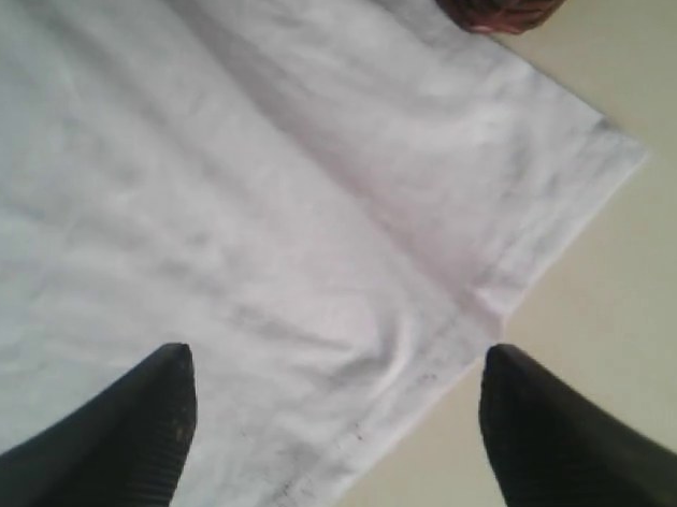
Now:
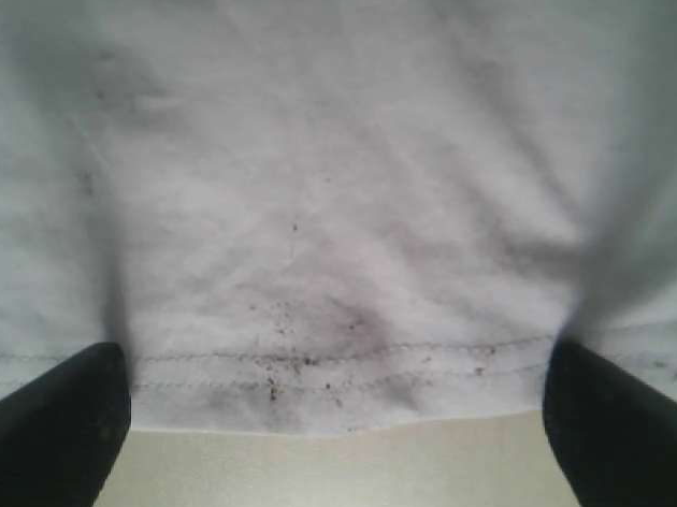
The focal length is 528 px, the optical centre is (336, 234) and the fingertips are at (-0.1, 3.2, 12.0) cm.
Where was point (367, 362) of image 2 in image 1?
[312, 468]
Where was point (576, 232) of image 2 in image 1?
[349, 353]
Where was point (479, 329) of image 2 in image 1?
[345, 419]
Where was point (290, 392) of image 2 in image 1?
[295, 505]
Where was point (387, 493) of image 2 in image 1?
out of view
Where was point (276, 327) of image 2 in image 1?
[266, 481]
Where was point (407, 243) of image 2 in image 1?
[290, 405]
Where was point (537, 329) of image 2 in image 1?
[367, 401]
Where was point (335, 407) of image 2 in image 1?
[313, 499]
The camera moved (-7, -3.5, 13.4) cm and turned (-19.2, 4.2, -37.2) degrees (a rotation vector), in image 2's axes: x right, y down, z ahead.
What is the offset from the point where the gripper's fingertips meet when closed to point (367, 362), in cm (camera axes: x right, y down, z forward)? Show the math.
Same point in image 1: (312, 468)
Lens distortion: small
Without the rotation = (312, 468) rotated by (19.2, -4.2, 37.2) degrees = (203, 222)
Parallax in x = 203 - 367 = -164 px
Pixels from centre = 203 - 336 = -133 px
Depth = (focal length * move right - pixels from centre * move ahead) / parallax = (528 * (-7) - (-133) * 13.4) / (-164) = (-3696 - (-1782.2)) / (-164) = -1913.8 / (-164) = 11.7 cm
Right of the camera = (x - centre x) * depth / focal length = (367 - 336) * 11.7 / 528 = 0.7 cm
Down from the camera = (y - centre y) * depth / focal length = (362 - 234) * 11.7 / 528 = 2.8 cm
From the fingertips = (right, down, depth) - fingertips = (0.7, 2.8, 11.7) - (-0.1, 3.2, 12.0) = (0.8, -0.4, -0.3) cm
Between the fingers? yes
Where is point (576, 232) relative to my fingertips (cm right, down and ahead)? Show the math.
Same point in image 1: (349, 353)
Lens distortion: small
Without the rotation = (349, 353) rotated by (19.2, -4.2, 37.2) degrees = (295, 158)
Parallax in x = 295 - 576 = -281 px
Pixels from centre = 295 - 336 = -41 px
Depth = (focal length * move right - pixels from centre * move ahead) / parallax = (528 * (-7) - (-41) * 13.4) / (-281) = (-3696 - (-549.4)) / (-281) = -3146.6 / (-281) = 11.2 cm
Right of the camera = (x - centre x) * depth / focal length = (576 - 336) * 11.2 / 528 = 5.1 cm
Down from the camera = (y - centre y) * depth / focal length = (232 - 234) * 11.2 / 528 = 0.0 cm
From the fingertips = (right, down, depth) - fingertips = (5.1, 0.0, 11.2) - (-0.1, 3.2, 12.0) = (5.2, -3.2, -0.8) cm
Between the fingers? no
